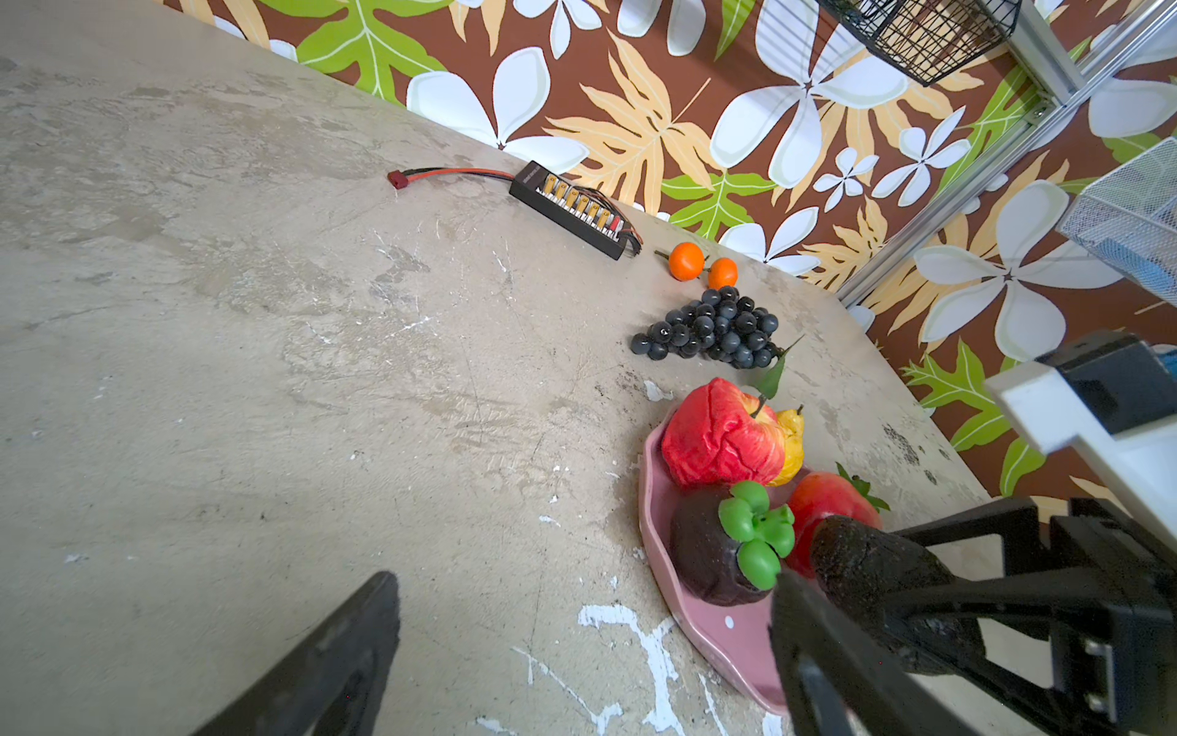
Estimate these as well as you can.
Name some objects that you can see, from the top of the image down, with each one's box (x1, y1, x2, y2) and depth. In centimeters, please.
1. black charging board: [509, 161, 639, 260], 44.1 cm
2. small orange fruit: [668, 242, 705, 281], 49.0 cm
3. small orange fruit: [708, 258, 739, 289], 51.0 cm
4. red apple: [661, 378, 787, 493], 25.1 cm
5. pink plate: [638, 411, 808, 715], 23.5 cm
6. red tomato: [785, 472, 882, 578], 29.0 cm

